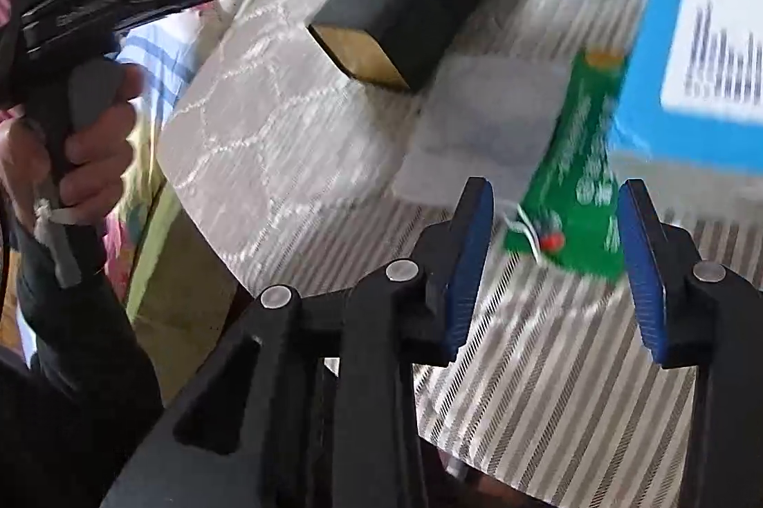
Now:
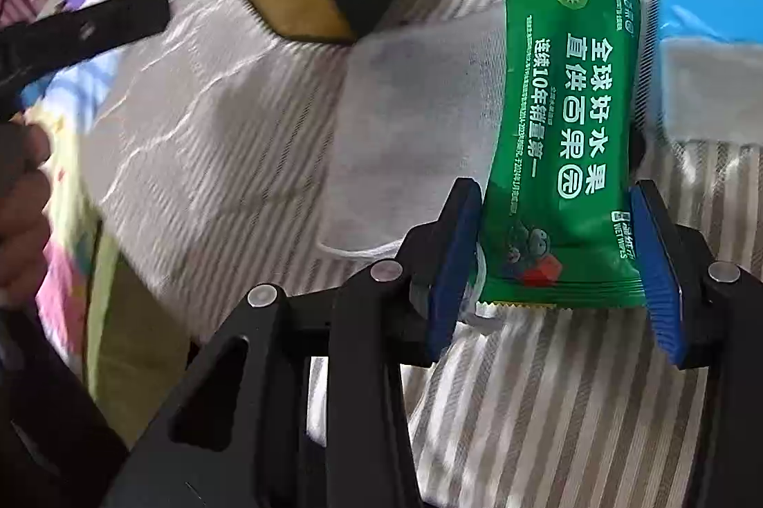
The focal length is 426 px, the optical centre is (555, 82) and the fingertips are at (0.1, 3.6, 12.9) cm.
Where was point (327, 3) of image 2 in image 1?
[390, 65]
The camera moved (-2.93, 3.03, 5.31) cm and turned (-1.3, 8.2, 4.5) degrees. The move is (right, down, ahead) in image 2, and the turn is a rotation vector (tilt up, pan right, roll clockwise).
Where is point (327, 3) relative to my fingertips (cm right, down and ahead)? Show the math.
Same point in image 1: (390, 65)
Lens distortion: too large to triangulate
Depth ≈ 18.0 cm
Right of the camera ≈ -10.9 cm
Down from the camera ≈ -3.8 cm
From the fingertips = (right, down, depth) − fingertips = (-10.9, -3.8, 18.0) − (0.1, 3.6, 12.9) = (-11.0, -7.4, 5.1) cm
Between the fingers? no
